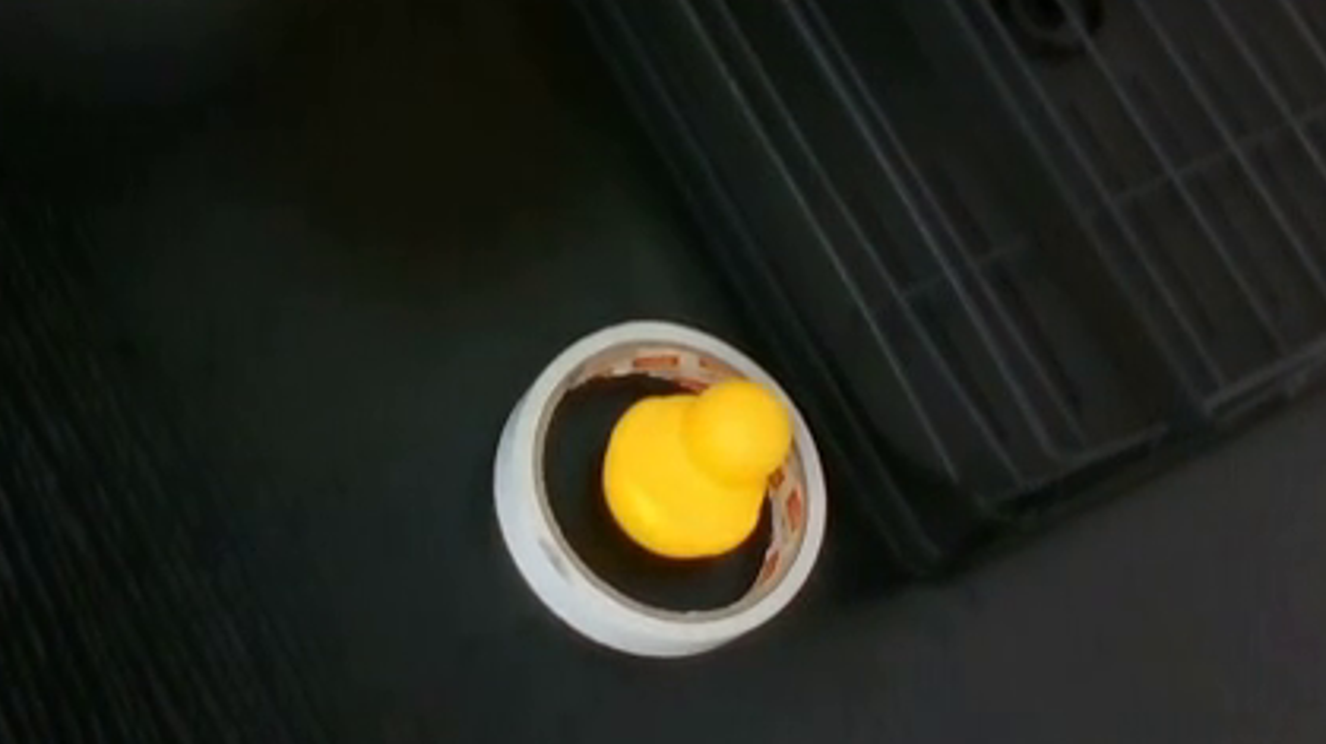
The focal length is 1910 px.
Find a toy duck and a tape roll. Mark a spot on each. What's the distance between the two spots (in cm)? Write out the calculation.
Toy duck: at (688, 470), depth ≈ 51.8 cm
Tape roll: at (644, 349), depth ≈ 54.1 cm
Difference across the image ≈ 3.4 cm
Depth difference = 54.1 − 51.8 = 2.3 cm
Total distance = √(difference across the image² + depth difference²) = √(3.4² + 2.3²) = 4.1 cm
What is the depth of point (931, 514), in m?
0.545
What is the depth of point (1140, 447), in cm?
51.4
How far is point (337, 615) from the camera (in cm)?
50.0
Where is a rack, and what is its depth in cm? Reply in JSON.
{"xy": [1011, 106], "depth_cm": 47.1}
